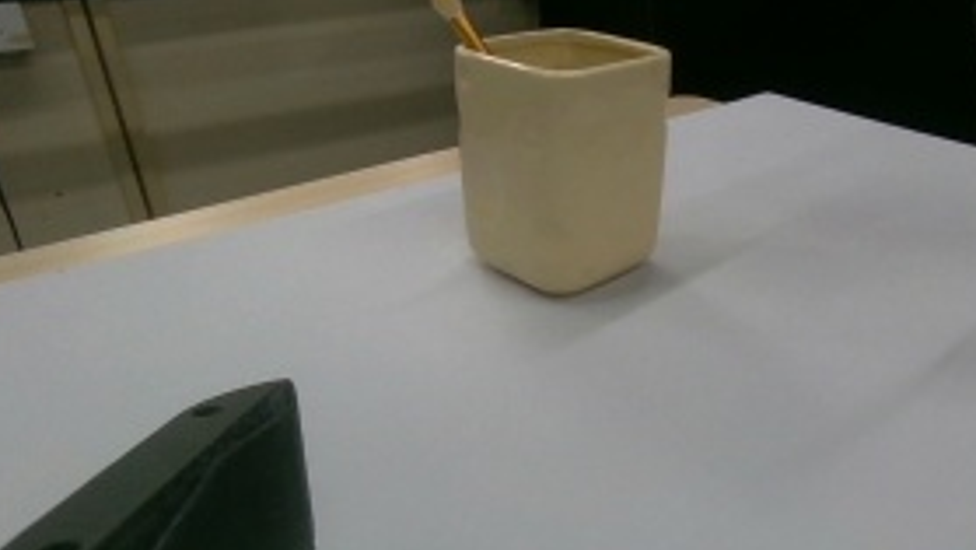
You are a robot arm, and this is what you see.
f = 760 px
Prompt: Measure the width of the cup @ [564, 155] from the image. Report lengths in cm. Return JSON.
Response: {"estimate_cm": 9.7}

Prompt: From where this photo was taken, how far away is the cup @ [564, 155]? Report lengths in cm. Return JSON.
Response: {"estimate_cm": 33.4}

